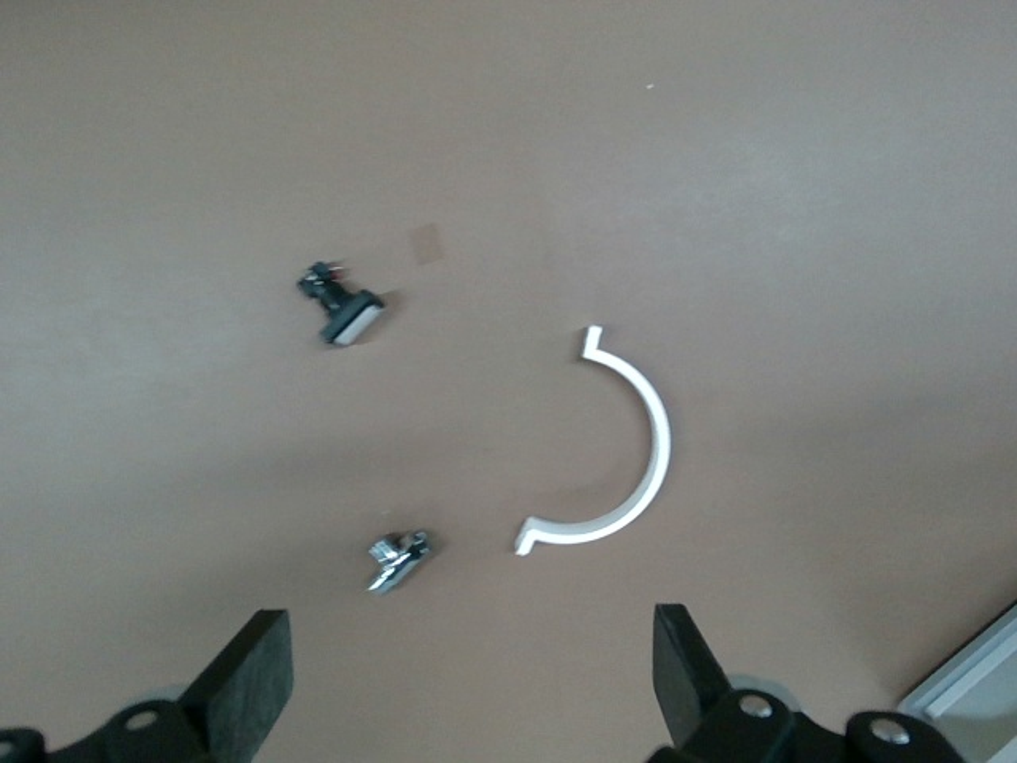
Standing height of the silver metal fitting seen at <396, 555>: 0.02 m
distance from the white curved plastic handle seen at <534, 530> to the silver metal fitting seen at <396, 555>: 0.11 m
